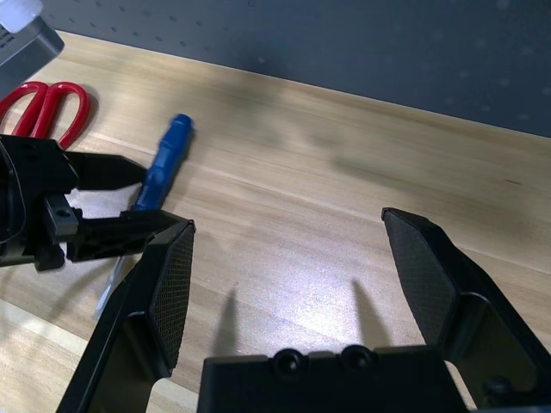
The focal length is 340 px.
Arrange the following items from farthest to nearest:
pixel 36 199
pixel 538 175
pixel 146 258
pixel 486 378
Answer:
1. pixel 538 175
2. pixel 36 199
3. pixel 146 258
4. pixel 486 378

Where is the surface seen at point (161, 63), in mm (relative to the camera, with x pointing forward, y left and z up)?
(308, 102, 132)

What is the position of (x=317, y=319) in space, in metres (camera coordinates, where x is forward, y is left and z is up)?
(0.212, -0.027, -0.070)

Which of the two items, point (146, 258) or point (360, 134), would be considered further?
point (360, 134)

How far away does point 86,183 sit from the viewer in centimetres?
22.8

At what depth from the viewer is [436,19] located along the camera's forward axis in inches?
7.83

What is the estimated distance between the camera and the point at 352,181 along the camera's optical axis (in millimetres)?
246

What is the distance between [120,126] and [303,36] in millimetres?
165

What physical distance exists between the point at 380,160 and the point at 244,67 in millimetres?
141

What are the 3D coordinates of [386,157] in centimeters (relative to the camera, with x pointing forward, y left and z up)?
(25.1, -8.4, 3.7)

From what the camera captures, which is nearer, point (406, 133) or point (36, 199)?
point (36, 199)

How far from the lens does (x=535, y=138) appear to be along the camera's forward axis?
24.5 centimetres

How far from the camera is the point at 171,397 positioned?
0.204m

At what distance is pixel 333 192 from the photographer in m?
0.244

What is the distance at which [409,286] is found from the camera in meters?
0.112

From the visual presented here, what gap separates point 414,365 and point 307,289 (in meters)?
0.159

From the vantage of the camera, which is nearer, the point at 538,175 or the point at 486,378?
the point at 486,378

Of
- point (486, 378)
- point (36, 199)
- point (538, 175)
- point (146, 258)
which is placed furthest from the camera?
point (538, 175)

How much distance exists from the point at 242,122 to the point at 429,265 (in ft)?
0.689

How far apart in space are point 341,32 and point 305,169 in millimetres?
96

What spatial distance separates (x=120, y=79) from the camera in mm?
305

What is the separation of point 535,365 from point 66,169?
215 millimetres

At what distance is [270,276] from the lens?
0.736 feet
